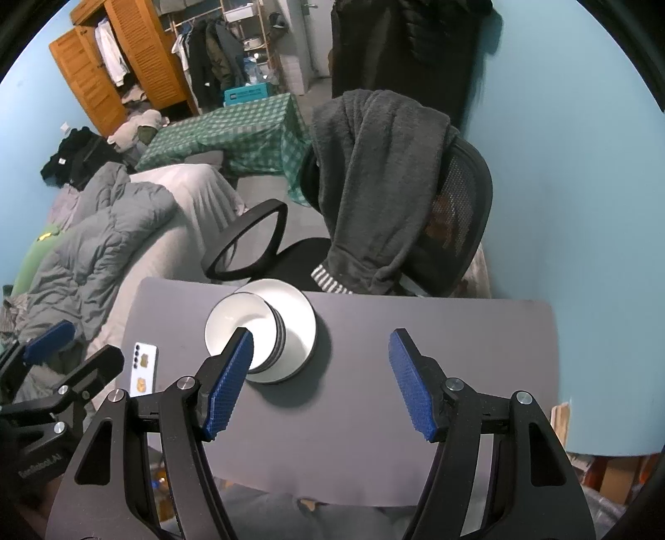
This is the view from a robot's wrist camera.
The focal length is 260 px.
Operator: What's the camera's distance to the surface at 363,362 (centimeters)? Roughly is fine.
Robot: That's 39 cm.
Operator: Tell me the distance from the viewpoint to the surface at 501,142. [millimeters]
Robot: It's roughly 533 mm from the lens.
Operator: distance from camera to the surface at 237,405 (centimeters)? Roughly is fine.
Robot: It's 38 cm away.
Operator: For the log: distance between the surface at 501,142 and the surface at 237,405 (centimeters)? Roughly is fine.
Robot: roughly 90 cm
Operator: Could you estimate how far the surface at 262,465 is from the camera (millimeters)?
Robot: 327 mm, roughly.
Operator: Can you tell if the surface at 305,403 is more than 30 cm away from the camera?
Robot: Yes.
